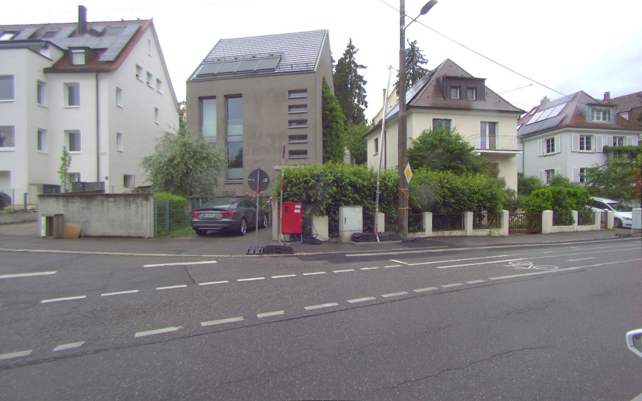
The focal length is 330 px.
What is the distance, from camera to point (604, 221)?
20.1 m

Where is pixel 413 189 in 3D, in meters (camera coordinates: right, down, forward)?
(3.61, -0.53, 13.19)

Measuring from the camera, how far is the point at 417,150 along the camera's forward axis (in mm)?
18907

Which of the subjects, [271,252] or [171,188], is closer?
[271,252]

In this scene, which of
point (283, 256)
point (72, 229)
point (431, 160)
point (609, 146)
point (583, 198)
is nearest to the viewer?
point (283, 256)

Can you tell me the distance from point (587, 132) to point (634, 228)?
17475 mm

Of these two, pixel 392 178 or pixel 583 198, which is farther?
pixel 583 198

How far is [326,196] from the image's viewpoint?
1153cm

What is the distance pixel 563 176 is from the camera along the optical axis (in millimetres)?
28751

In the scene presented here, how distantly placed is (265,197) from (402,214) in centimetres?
773

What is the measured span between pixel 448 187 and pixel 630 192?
23645mm

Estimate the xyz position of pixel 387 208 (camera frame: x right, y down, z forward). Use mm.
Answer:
(2498, 195, 12783)

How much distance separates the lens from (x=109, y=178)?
72.5 feet

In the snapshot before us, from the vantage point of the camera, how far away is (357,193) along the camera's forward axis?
39.5 ft

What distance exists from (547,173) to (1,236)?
39989mm

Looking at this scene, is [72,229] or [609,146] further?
[609,146]

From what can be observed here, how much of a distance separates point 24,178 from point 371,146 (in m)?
26.1

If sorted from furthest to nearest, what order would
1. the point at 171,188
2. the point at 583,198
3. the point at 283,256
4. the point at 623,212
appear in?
the point at 623,212, the point at 583,198, the point at 171,188, the point at 283,256

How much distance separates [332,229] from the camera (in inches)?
458

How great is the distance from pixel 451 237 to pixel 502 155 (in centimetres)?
1561

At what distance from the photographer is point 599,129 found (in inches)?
1259

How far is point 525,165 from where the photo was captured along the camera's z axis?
3560 centimetres

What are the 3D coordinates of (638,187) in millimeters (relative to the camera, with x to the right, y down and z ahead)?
(21578, -984, 22569)
